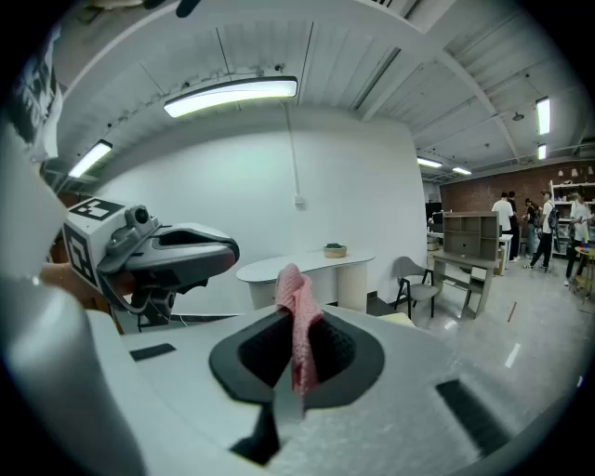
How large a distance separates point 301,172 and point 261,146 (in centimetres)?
55.7

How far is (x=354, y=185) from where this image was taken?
1569mm

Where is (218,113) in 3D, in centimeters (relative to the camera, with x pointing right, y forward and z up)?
(-104.3, 131.2, 154.1)

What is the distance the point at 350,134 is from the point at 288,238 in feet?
5.124

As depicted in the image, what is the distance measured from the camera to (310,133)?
147.3 cm

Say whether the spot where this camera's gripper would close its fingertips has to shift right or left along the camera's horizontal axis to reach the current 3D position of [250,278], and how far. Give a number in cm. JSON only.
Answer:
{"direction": "left", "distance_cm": 33.5}

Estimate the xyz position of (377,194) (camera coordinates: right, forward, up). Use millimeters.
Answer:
(1007, 1614, 497)

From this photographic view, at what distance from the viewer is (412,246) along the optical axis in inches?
68.28

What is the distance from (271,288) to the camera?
95.6 centimetres

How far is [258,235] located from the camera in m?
1.464

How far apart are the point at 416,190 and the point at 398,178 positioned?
398 mm

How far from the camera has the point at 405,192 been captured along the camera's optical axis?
1.675 m

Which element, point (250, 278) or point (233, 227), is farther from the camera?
point (233, 227)

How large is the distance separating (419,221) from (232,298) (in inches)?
109.86

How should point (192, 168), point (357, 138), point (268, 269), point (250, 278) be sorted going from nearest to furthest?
point (250, 278) → point (268, 269) → point (192, 168) → point (357, 138)

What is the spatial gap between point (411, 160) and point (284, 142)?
1923 millimetres

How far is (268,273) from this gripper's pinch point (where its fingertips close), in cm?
94.9

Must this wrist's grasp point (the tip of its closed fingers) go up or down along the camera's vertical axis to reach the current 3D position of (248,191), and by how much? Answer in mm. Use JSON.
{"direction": "up", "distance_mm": 504}

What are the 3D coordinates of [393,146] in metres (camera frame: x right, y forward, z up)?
(1.390, 1.624, 1.283)

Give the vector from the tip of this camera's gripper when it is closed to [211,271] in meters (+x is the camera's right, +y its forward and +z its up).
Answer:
(-0.071, 0.004, 0.019)

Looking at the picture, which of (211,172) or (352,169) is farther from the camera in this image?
(352,169)

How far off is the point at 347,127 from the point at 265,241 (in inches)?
70.05

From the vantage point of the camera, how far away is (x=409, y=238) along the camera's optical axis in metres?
1.717

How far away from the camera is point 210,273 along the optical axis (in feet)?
0.362

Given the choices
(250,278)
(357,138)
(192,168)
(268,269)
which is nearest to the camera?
(250,278)

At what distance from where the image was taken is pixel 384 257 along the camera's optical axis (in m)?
1.670
